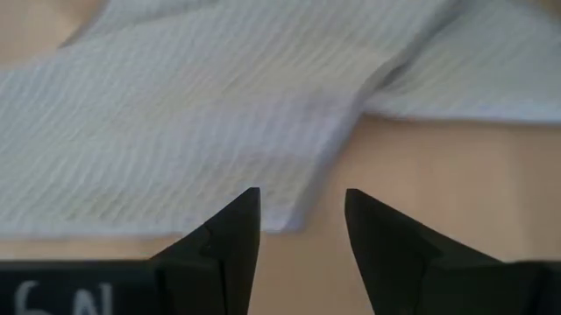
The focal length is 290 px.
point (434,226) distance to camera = 13.6 cm
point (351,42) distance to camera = 17.3 cm
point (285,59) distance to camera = 17.3 cm
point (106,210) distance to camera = 15.5 cm
